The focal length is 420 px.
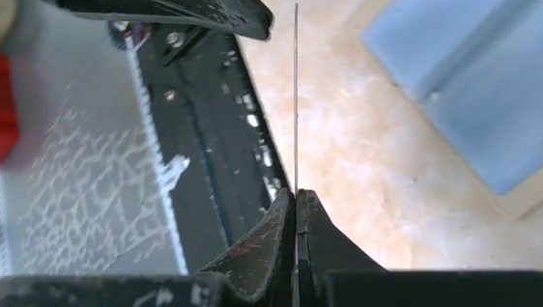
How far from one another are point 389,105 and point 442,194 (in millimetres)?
62

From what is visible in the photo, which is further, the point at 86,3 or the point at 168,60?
the point at 168,60

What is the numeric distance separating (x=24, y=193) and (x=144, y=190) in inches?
10.90

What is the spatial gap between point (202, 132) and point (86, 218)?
0.202 m

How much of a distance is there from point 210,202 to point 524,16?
256 mm

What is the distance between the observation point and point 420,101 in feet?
0.770

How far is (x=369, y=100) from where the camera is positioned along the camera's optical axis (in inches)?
10.34

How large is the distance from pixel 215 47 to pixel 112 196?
19.5cm

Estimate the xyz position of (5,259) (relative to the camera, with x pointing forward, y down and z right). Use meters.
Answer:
(0.612, 0.145, -0.365)

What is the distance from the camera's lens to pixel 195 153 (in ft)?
1.192

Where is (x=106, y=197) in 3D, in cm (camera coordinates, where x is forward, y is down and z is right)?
(45.2, 4.5, -17.0)

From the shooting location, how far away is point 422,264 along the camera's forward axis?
0.767ft

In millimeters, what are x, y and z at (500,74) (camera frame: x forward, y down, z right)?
(208, -41, 120)

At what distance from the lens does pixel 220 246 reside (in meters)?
0.336

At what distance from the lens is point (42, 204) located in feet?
1.810

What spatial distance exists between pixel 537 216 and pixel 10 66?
0.712 m

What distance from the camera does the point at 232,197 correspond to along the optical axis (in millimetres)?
335

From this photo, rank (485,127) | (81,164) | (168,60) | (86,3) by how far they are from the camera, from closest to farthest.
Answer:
(86,3), (485,127), (168,60), (81,164)

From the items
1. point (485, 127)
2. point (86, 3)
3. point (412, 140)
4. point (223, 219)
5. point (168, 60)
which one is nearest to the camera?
point (86, 3)

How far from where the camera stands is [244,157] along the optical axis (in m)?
0.331

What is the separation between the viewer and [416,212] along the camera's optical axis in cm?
23.8

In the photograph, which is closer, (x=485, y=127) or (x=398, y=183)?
(x=485, y=127)
